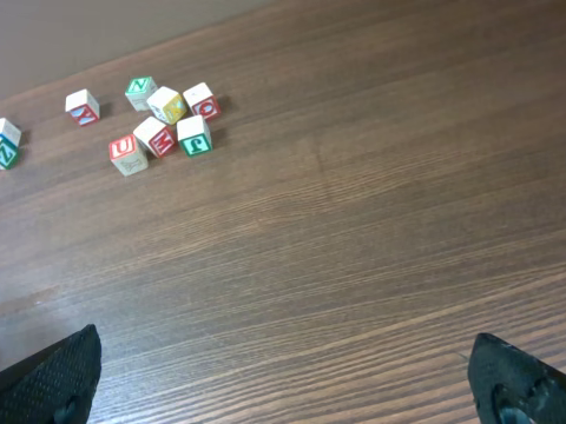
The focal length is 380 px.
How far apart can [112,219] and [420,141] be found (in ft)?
1.100

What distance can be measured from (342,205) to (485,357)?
281 mm

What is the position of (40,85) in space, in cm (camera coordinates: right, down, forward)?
(-37.9, -19.8, 59.5)

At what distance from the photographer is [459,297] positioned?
0.298m

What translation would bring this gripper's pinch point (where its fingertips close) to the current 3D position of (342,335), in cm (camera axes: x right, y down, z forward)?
(4.7, 6.3, 20.7)

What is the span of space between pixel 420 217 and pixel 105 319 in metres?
0.303

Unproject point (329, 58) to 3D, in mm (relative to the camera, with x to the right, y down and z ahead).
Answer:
(59, -195, 484)

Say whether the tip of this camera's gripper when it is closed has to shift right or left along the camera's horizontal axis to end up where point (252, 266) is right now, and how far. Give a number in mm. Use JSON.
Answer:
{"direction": "left", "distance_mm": 28}

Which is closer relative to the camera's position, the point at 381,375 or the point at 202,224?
the point at 381,375

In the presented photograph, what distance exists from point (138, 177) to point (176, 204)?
0.071 m

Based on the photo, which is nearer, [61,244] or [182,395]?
[182,395]

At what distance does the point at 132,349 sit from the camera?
1.090 feet

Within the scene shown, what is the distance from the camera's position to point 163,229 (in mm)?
395

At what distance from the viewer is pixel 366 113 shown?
421 mm

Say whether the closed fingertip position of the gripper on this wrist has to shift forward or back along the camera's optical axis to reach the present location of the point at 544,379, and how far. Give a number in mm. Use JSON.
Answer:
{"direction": "back", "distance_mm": 26}

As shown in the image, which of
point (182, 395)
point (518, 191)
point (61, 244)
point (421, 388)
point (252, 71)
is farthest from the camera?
point (252, 71)

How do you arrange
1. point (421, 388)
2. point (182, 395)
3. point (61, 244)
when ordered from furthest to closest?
point (61, 244) > point (182, 395) > point (421, 388)

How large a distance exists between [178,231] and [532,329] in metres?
0.316

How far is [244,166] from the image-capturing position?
0.417 metres

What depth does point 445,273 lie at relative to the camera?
1.017ft

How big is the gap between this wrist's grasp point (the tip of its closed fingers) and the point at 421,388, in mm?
221

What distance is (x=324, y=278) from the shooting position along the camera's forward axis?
1.082ft

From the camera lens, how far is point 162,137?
438mm

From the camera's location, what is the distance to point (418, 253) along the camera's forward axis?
32.4 cm

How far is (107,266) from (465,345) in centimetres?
33.0

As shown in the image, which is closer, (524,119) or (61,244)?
(524,119)

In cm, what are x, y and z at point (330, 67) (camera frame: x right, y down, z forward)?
(6.0, -18.0, 47.5)
